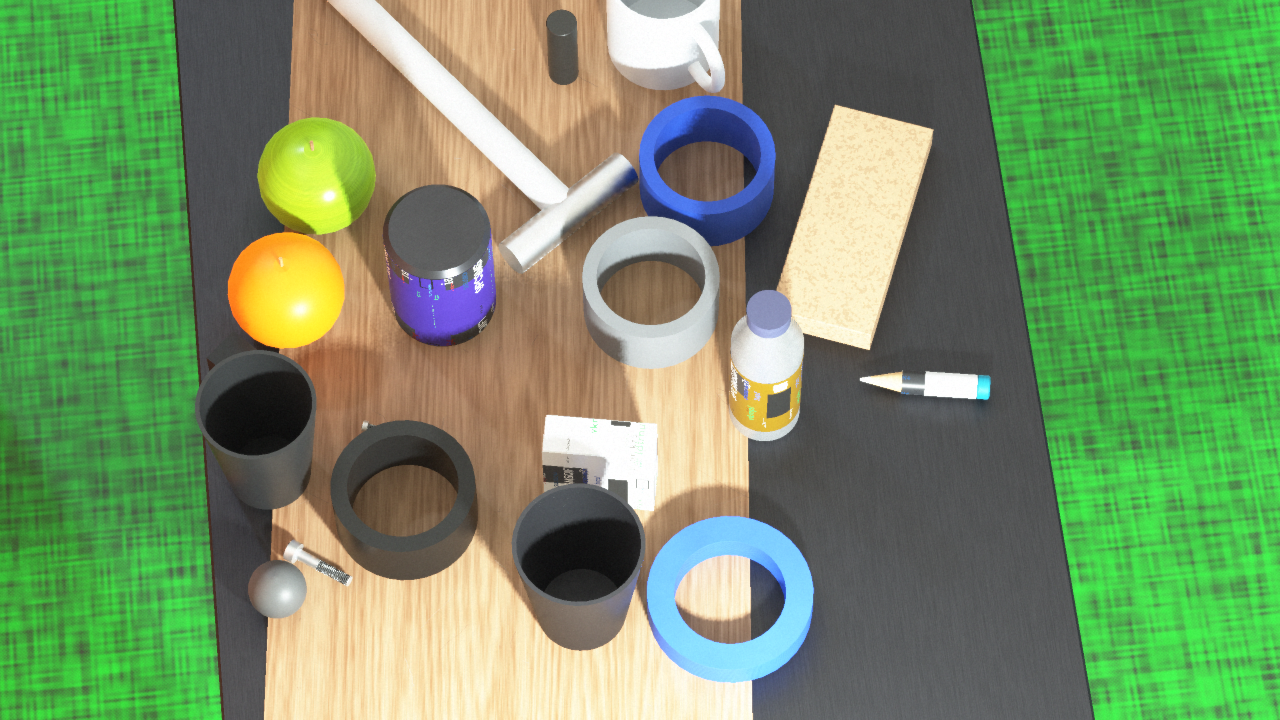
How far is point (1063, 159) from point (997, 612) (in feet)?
3.096

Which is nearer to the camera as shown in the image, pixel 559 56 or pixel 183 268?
pixel 559 56

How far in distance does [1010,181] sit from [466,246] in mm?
967

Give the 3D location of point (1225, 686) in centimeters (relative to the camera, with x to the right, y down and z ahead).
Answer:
(49.1, 27.4, 341.0)

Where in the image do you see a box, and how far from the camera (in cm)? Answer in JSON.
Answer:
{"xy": [853, 224], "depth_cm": 288.0}

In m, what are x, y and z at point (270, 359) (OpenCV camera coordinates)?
(-0.250, 0.000, 2.746)

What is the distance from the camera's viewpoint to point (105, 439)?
3.519 metres

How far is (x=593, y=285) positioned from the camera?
111.46 inches

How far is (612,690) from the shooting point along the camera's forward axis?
2.747 meters

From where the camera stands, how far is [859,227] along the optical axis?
9.446 ft

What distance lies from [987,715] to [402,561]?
0.409 meters

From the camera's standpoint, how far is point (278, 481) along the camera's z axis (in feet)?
9.047

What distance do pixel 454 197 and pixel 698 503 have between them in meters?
0.270

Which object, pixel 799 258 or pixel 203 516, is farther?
pixel 203 516

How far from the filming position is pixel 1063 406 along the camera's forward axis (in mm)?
3528

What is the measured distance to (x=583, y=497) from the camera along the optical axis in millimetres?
2705

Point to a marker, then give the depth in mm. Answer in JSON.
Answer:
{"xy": [934, 384], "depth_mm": 2832}

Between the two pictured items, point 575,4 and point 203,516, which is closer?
point 575,4

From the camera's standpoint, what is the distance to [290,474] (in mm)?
2756
